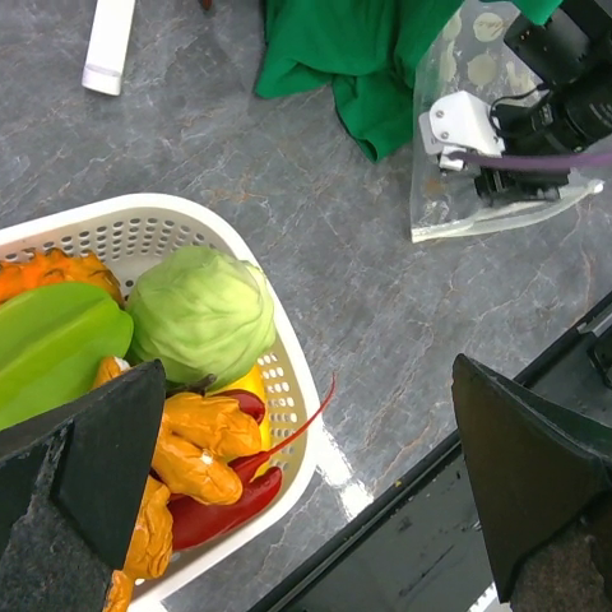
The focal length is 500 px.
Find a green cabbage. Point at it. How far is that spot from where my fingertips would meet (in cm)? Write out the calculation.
Where the fingertips would meet: pixel (306, 370), depth ≈ 14.9 cm
Green cabbage: pixel (200, 313), depth ≈ 27.5 cm
Ahead = object depth − fingertip depth = 27.5 − 14.9 = 12.6 cm
Right of the fingertips ≈ -5.9 cm
Down from the fingertips ≈ -1.6 cm
Total distance = √(ahead² + right² + down²) = √(12.6² + (-5.9)² + (-1.6)²) = 14.0 cm
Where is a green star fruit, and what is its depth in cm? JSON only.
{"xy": [31, 357], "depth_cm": 23.2}
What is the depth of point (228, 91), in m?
0.474
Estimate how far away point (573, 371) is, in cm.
55.8
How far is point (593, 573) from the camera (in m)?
0.075
